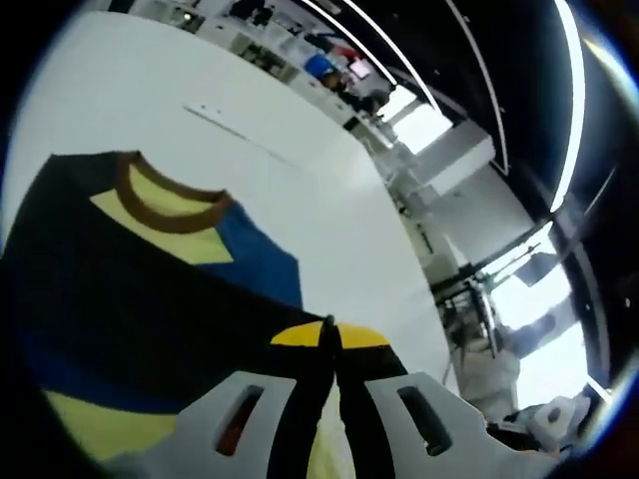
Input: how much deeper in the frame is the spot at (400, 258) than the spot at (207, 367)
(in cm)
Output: 42.1 cm
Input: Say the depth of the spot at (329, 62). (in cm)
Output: 171.8 cm
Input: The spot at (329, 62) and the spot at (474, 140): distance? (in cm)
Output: 319.4 cm
